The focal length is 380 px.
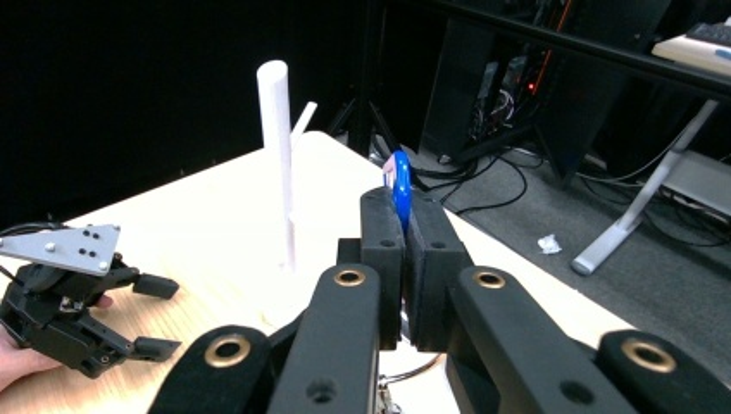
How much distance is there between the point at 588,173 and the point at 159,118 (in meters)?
1.863

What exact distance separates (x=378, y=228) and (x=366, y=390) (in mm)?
46

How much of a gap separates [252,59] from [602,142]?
174.9 centimetres

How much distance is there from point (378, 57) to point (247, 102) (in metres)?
0.516

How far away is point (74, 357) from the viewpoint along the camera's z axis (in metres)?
0.281

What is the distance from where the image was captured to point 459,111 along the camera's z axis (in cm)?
156.9

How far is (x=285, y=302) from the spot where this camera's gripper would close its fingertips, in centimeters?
30.2

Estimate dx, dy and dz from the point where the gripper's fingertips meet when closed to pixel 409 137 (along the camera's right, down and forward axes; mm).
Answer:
(185, -309, 1519)

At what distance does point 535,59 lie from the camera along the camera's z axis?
177.6 centimetres

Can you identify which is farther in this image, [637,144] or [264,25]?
[637,144]

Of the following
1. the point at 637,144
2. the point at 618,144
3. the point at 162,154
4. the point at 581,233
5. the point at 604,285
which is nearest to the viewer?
the point at 162,154

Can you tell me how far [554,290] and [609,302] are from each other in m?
1.053

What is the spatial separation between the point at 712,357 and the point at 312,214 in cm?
136.6

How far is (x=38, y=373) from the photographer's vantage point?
33.9 cm

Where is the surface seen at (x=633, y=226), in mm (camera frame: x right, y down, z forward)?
(1079, 81, 1494)

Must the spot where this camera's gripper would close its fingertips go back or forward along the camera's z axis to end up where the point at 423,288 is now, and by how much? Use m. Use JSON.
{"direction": "back", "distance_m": 0.031}

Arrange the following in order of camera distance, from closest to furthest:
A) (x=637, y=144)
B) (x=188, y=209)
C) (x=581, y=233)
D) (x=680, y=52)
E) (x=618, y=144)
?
1. (x=188, y=209)
2. (x=680, y=52)
3. (x=581, y=233)
4. (x=637, y=144)
5. (x=618, y=144)

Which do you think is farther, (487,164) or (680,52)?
(487,164)

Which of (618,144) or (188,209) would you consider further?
(618,144)

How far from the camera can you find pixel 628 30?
4.015 ft

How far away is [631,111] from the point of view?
1.719 meters

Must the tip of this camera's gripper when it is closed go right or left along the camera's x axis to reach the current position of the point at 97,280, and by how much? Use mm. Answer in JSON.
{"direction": "left", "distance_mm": 219}

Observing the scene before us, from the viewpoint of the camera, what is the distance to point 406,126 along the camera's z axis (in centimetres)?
161.5

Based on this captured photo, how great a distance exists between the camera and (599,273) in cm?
136.4

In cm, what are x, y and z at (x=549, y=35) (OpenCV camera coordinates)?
(46.5, -43.2, 93.9)

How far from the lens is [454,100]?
1557mm

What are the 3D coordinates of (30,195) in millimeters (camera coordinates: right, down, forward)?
(-872, -28, 969)
